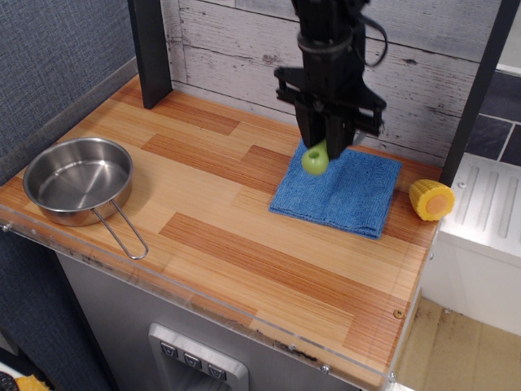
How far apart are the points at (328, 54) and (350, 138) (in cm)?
9.9
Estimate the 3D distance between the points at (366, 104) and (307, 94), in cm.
5.7
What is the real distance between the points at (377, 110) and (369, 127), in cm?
2.0
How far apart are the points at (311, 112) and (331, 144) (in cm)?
3.3
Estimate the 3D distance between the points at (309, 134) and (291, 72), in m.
0.055
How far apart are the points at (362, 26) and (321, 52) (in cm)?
4.8
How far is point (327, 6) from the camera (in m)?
0.334
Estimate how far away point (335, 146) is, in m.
0.418
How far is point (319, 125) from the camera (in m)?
0.440
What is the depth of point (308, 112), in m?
0.415
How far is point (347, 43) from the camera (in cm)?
35.5
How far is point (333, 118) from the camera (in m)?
0.396
